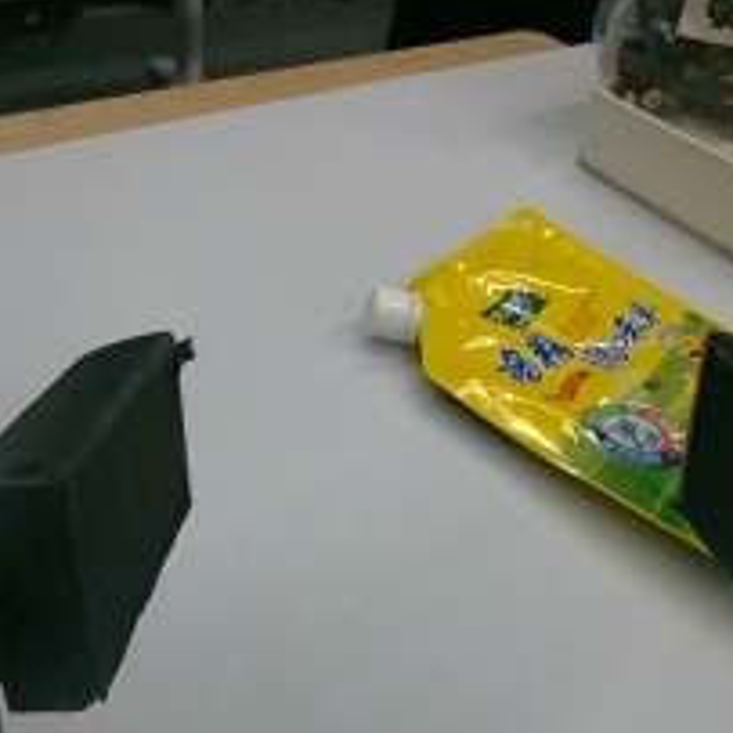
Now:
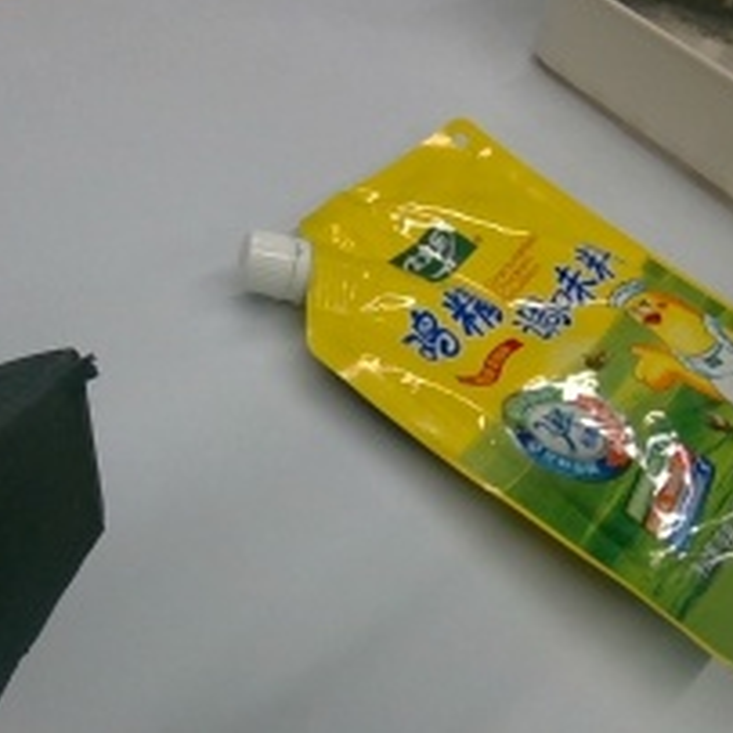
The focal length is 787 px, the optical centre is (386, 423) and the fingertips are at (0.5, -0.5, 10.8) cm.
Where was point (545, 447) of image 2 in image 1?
[618, 444]
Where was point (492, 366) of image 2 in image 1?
[569, 389]
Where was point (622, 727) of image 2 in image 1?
[699, 653]
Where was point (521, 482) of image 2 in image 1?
[601, 468]
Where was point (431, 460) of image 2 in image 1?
[527, 456]
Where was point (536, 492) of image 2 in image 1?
[613, 476]
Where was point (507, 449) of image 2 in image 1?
[588, 445]
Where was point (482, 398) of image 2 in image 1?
[564, 410]
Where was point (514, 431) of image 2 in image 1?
[592, 433]
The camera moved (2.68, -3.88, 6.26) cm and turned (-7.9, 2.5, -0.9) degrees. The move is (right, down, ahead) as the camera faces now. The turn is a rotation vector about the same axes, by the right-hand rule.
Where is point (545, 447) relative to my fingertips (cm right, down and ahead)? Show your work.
Same point in image 1: (618, 444)
Lens distortion: small
Corrected for the turn = (618, 444) rotated by (7.9, -2.5, 0.9) degrees = (583, 339)
Disparity in y = 339 - 447 = -108 px
Pixels from centre = 339 - 423 = -84 px
Depth = (focal length * move down - pixels from centre * move ahead) / disparity = (787 * (-3.88) - (-84) * 6.26) / (-108) = (-3053.56 - (-525.84)) / (-108) = -2527.72 / (-108) = 23.4 cm
Right of the camera = (x - centre x) * depth / focal length = (545 - 386) * 23.4 / 787 = 4.7 cm
Down from the camera = (y - centre y) * depth / focal length = (447 - 423) * 23.4 / 787 = 0.7 cm
From the fingertips = (right, down, depth) - fingertips = (4.7, 0.7, 23.4) - (0.5, -0.5, 10.8) = (4.2, 1.2, 12.6) cm
Between the fingers? no
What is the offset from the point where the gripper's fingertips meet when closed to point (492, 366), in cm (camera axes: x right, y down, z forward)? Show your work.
Same point in image 1: (569, 389)
Lens distortion: small
Corrected for the turn = (569, 389) rotated by (7.9, -2.5, 0.9) degrees = (537, 282)
Disparity in y = 282 - 366 = -84 px
Pixels from centre = 282 - 423 = -141 px
Depth = (focal length * move down - pixels from centre * move ahead) / disparity = (787 * (-3.88) - (-141) * 6.26) / (-84) = (-3053.56 - (-882.66)) / (-84) = -2170.9 / (-84) = 25.8 cm
Right of the camera = (x - centre x) * depth / focal length = (492 - 386) * 25.8 / 787 = 3.5 cm
Down from the camera = (y - centre y) * depth / focal length = (366 - 423) * 25.8 / 787 = -1.9 cm
From the fingertips = (right, down, depth) - fingertips = (3.5, -1.9, 25.8) - (0.5, -0.5, 10.8) = (3.0, -1.4, 15.0) cm
Between the fingers? no
